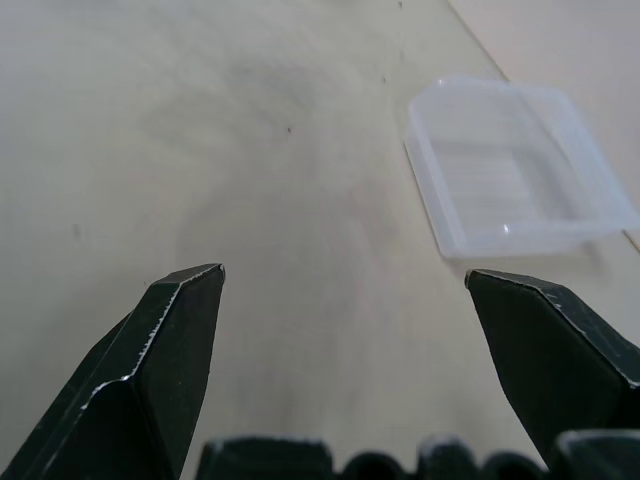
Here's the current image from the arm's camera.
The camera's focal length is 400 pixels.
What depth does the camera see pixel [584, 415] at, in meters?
0.064 m, roughly.
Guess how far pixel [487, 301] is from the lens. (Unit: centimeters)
9.5 cm or so.
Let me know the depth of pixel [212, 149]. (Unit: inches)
Pixel [212, 149] sits about 8.2 in away.
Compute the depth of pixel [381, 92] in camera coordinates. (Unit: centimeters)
It's roughly 27.7 cm from the lens.
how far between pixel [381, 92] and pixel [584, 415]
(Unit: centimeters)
I get 25.1 cm.
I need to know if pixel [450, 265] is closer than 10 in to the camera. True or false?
True
